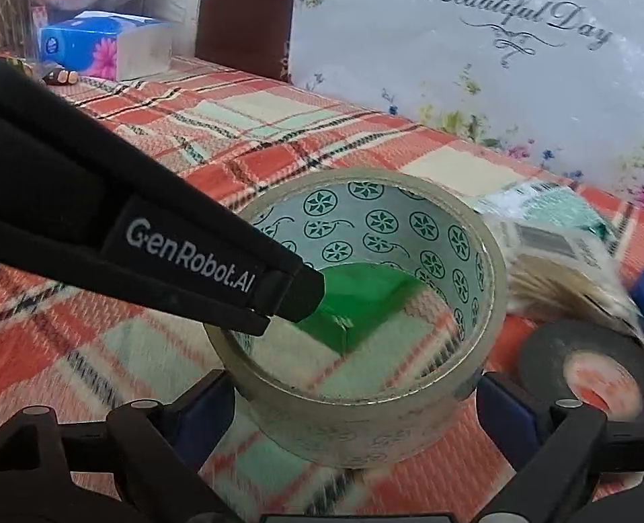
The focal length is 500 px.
Question: Tell me whether the spot at pixel <58, 83> is closer to the camera than the spot at pixel <583, 384>. Yes or no?
Answer: no

Question: Which object has the greater depth, the spot at pixel <199, 76> or the spot at pixel <601, 190>?
Answer: The spot at pixel <199, 76> is deeper.

Question: i need the depth for the spot at pixel <313, 47>
Answer: Looks like 48.7 centimeters.

Question: What's the range from the camera to the spot at pixel <251, 5>?
Answer: The depth is 51.3 centimeters.

Question: Report the depth value at the spot at pixel <342, 193>.
Answer: Its depth is about 14.2 centimeters.

Question: How far is the spot at pixel <601, 190> from the spot at pixel <58, 83>?
Answer: It's about 53.1 centimeters.

